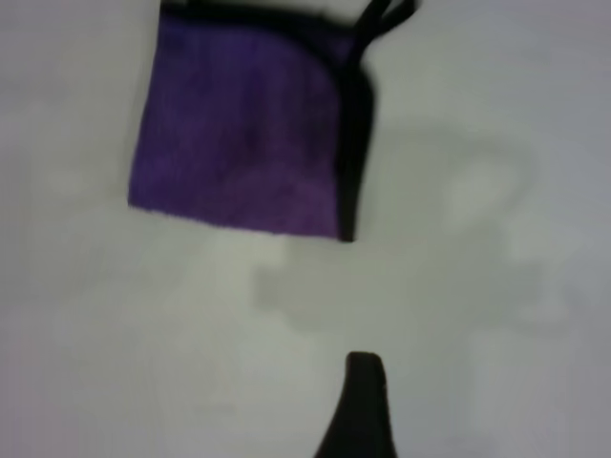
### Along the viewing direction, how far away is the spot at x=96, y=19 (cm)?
30.4

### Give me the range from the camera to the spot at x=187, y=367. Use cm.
31.0

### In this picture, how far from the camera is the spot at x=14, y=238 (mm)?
304

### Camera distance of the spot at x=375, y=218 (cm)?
31.1

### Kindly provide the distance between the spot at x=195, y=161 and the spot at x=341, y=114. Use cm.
7.8

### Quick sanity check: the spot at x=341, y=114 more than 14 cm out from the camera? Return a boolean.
true

